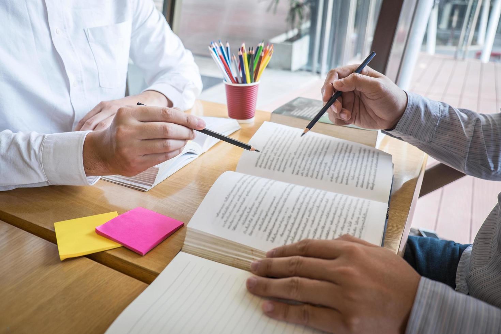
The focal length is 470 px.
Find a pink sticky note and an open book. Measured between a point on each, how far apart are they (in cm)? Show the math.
Pink sticky note: at (138, 229), depth ≈ 49.9 cm
Open book: at (292, 196), depth ≈ 50.5 cm
Gap in the image plane ≈ 16.7 cm
Depth gap = 50.5 − 49.9 = 0.6 cm
Straight-line distance = √(gap in the image plane² + depth gap²) = √(16.7² + 0.6²) = 16.7 cm
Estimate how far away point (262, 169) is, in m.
0.579
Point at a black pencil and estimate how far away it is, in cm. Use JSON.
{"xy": [222, 137], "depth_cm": 55.6}
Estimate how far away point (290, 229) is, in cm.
46.9
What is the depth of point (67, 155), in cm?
55.5
